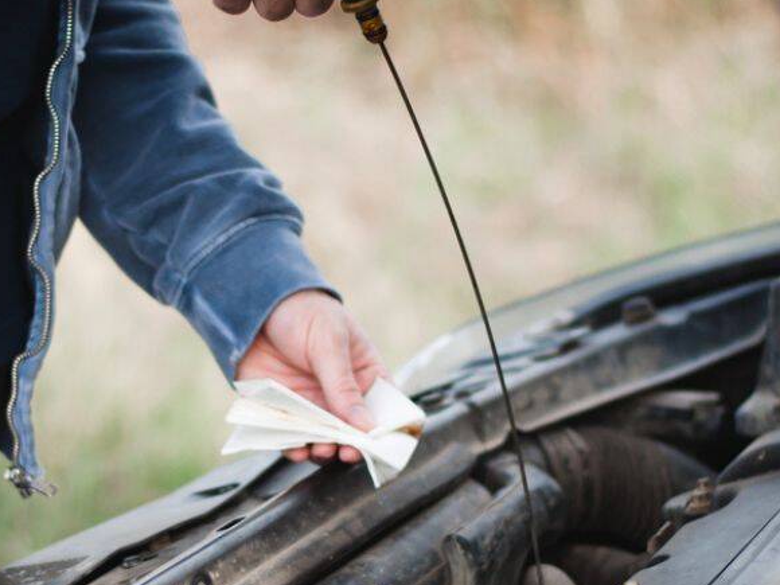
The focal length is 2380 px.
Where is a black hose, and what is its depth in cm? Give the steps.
Pixel: (616, 482)
Endpoints: (543, 457), (683, 492)
Apparent size = sqrt((683 - 543)**2 + (492 - 457)**2) = 144 px
Actual size ~ 8.8 cm
Depth = focal length * actual size / apparent size = 2380 * 8.8 / 144 = 145.4 cm
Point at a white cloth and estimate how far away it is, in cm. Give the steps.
Pixel: (314, 424)
Endpoints: (226, 414), (418, 433)
Apparent size = sqrt((418 - 226)**2 + (433 - 414)**2) = 193 px
Actual size ~ 10.3 cm
Depth = focal length * actual size / apparent size = 2380 * 10.3 / 193 = 127.0 cm
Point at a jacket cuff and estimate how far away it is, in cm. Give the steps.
Pixel: (246, 285)
Endpoints: (201, 335), (299, 227)
Apparent size = sqrt((299 - 201)**2 + (335 - 227)**2) = 146 px
Actual size ~ 8.1 cm
Depth = focal length * actual size / apparent size = 2380 * 8.1 / 146 = 132.0 cm
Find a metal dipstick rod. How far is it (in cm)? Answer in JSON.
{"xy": [378, 39], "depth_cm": 122.4}
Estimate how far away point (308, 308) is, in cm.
130.3
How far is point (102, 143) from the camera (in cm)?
136.9
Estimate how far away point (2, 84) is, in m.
1.236
